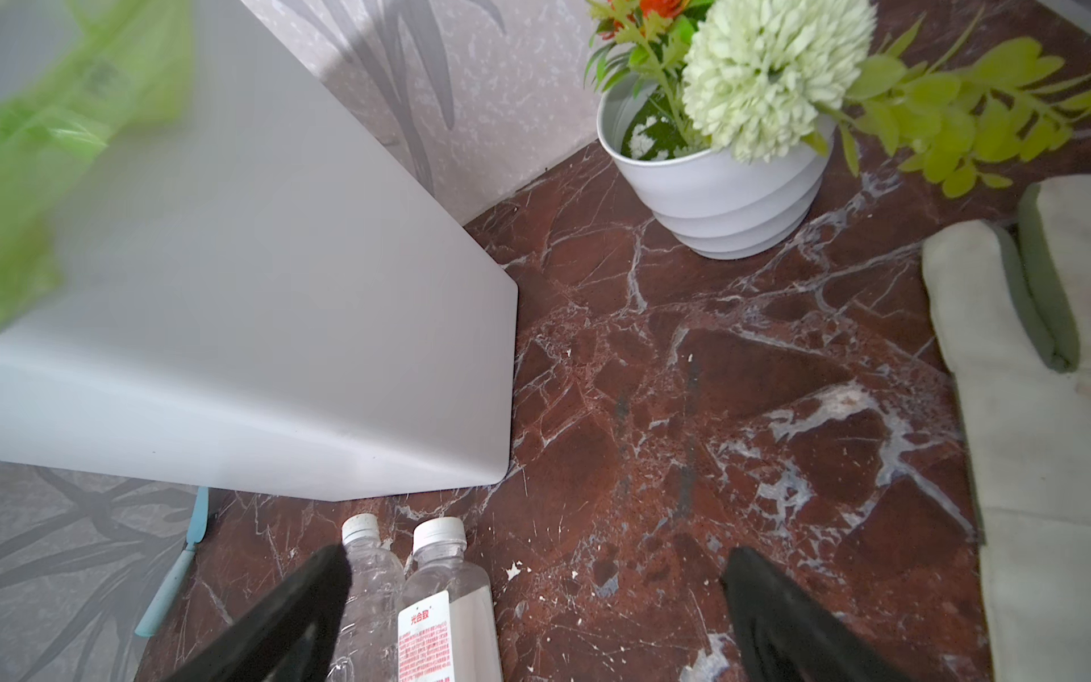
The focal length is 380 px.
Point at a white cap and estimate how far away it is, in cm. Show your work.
Pixel: (445, 529)
Endpoints: (413, 537), (464, 530)
Size in pixels = √((464 - 413)² + (537 - 530)²) = 51 px
True size ≈ 3.8 cm
Depth = focal length · true size / size in pixels = 380 · 3.8 / 51 = 28.3 cm
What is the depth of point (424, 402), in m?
0.255
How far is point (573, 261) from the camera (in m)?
0.377
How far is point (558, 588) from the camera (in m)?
0.262
